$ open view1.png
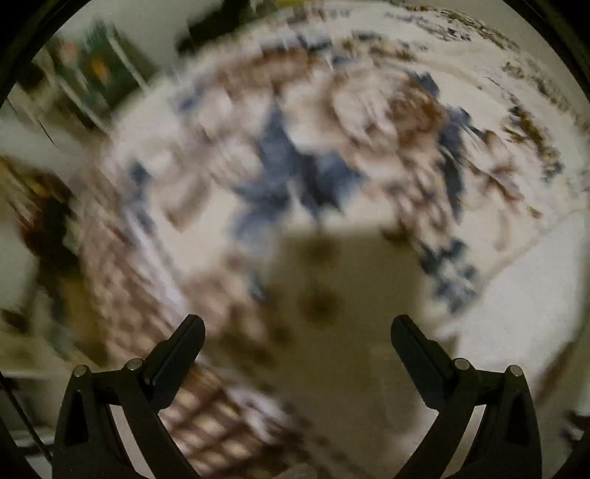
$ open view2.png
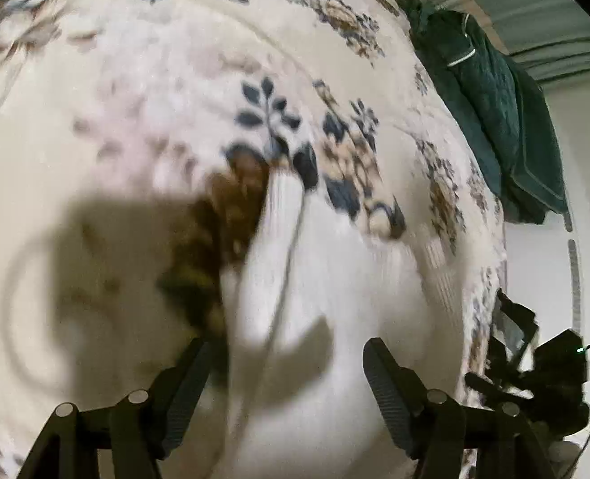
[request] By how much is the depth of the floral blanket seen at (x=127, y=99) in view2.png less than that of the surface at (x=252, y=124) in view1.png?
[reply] 4.8 centimeters
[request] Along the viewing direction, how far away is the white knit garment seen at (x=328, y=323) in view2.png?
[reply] ~21.6 centimeters
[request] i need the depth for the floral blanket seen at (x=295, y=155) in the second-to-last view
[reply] ~17.8 centimeters
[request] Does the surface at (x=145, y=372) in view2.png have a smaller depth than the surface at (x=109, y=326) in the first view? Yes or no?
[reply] yes
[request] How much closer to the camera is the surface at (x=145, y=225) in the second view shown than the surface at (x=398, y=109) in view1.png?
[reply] 3.3 centimeters
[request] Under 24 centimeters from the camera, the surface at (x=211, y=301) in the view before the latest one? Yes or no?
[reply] yes
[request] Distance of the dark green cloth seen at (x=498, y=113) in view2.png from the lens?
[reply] ~59.9 centimeters
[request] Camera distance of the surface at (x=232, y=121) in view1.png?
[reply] ~19.8 centimeters
